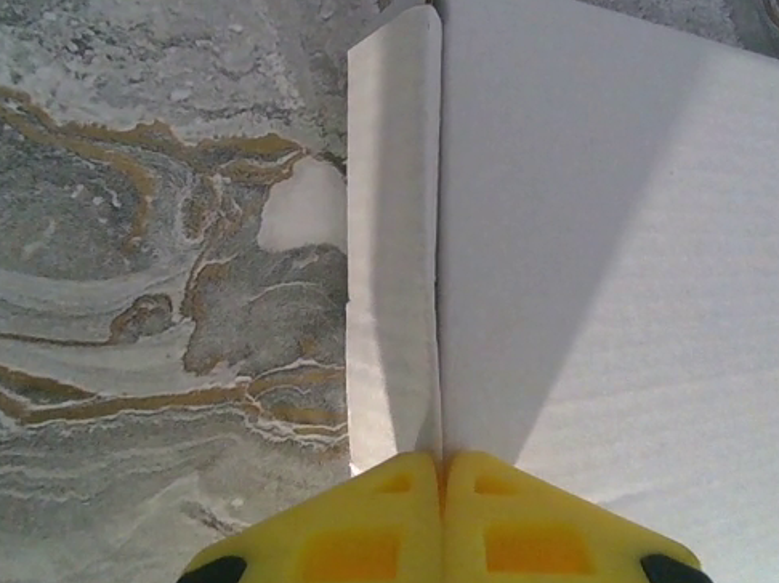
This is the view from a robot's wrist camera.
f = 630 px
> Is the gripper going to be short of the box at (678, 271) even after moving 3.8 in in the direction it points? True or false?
false
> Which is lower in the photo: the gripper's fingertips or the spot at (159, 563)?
the spot at (159, 563)
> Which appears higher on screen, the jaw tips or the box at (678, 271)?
the box at (678, 271)
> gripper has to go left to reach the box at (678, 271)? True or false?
false
